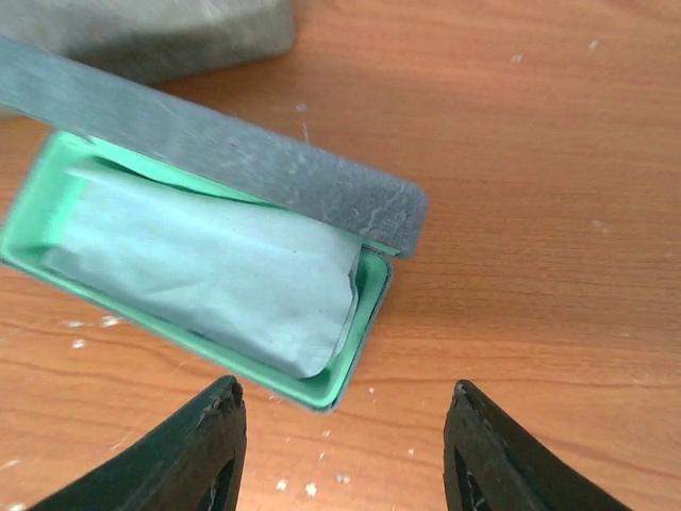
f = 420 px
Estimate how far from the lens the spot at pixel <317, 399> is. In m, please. 0.158
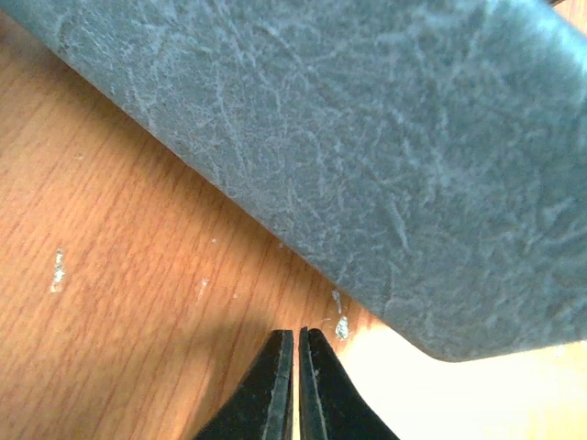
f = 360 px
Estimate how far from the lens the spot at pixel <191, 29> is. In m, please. 0.063
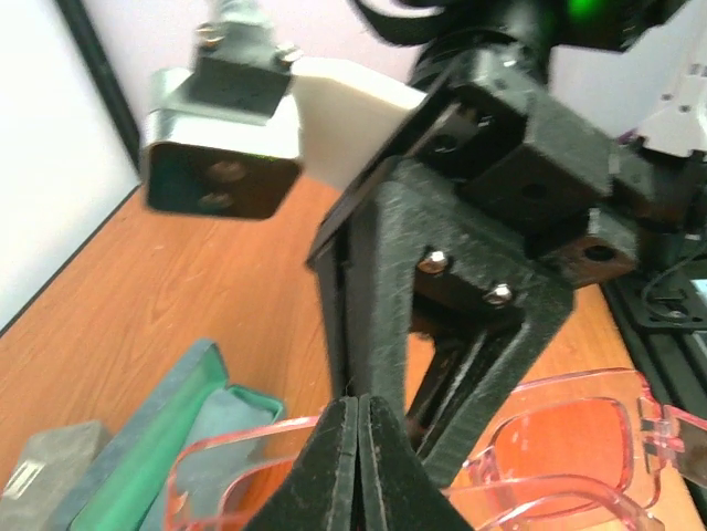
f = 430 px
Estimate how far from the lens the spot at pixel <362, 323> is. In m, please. 0.111
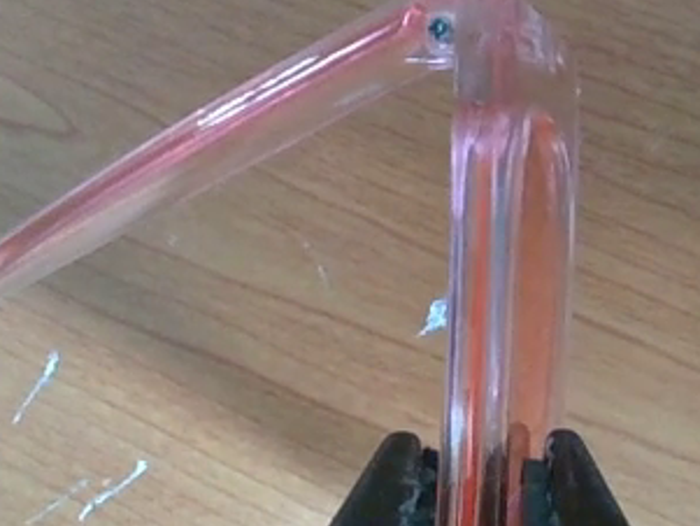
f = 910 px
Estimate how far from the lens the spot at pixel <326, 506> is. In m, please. 0.200
